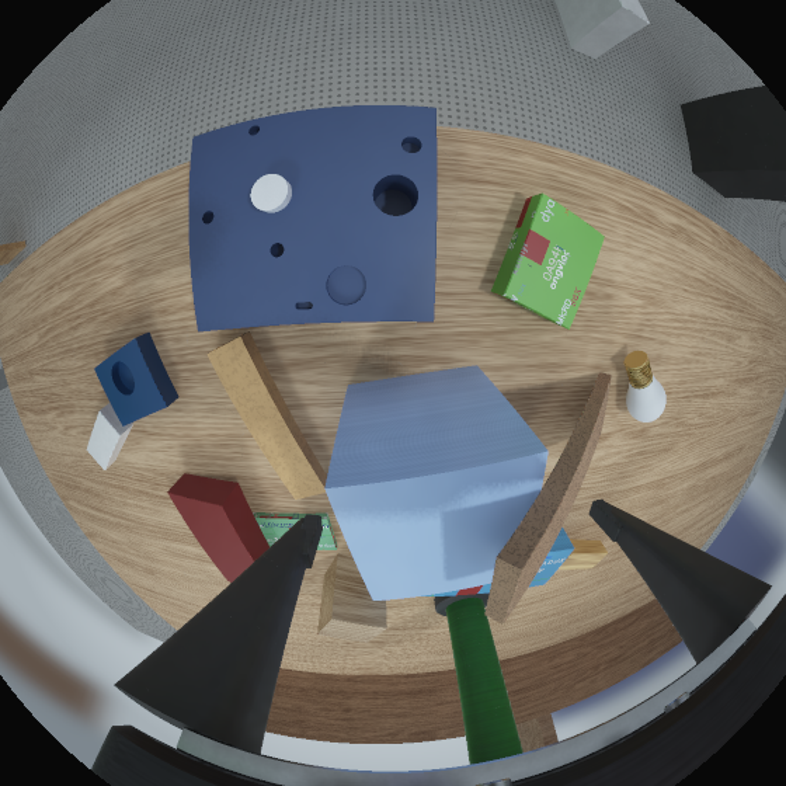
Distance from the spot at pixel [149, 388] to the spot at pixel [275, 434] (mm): 127
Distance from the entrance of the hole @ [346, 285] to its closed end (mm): 4
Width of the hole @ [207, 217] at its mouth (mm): 9
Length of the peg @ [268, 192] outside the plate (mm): 9
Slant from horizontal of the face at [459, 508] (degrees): 0
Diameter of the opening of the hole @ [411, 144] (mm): 12
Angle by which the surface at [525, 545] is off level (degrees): 89
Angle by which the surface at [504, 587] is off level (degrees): 47
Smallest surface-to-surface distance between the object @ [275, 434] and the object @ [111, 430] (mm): 153
